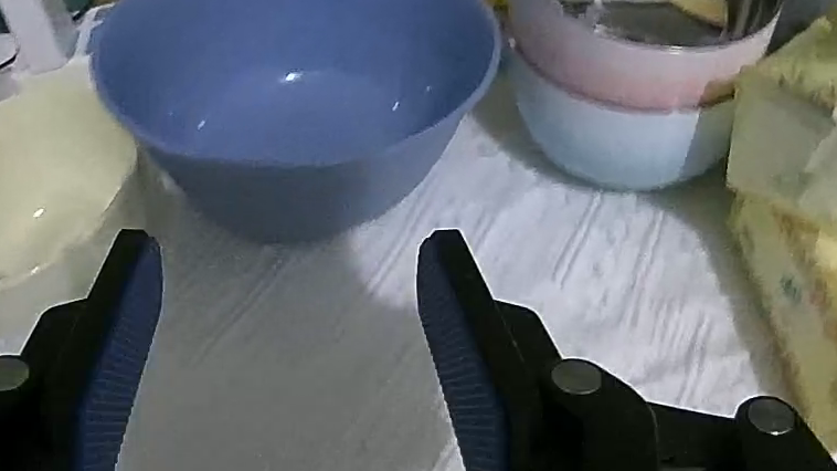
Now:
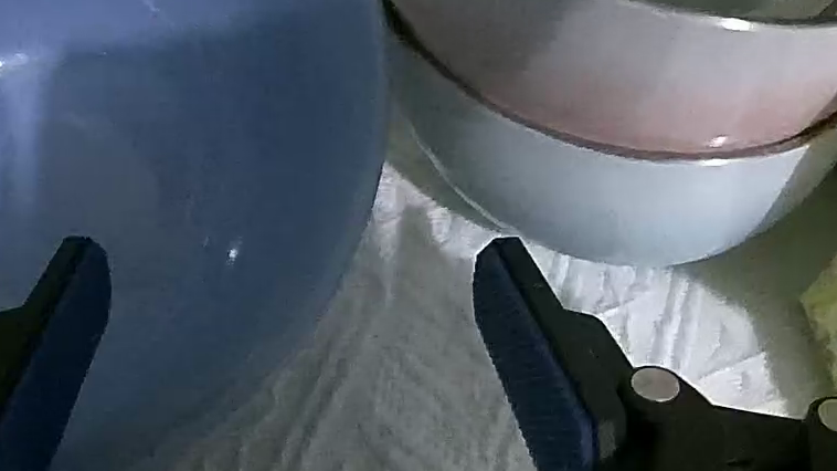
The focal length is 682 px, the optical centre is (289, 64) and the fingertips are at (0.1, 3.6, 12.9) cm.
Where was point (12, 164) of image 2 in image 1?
[279, 124]
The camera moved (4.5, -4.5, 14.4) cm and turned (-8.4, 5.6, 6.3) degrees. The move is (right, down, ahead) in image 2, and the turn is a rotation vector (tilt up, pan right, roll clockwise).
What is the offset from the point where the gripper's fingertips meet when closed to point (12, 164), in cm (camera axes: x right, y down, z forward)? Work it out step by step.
Match in image 1: (279, 124)
Lens distortion: too large to triangulate
Depth ≈ 18.3 cm
Right of the camera ≈ -7.9 cm
Down from the camera ≈ 2.8 cm
From the fingertips = (right, down, depth) - fingertips = (-7.9, 2.8, 18.3) - (0.1, 3.6, 12.9) = (-8.0, -0.8, 5.4) cm
Between the fingers? no
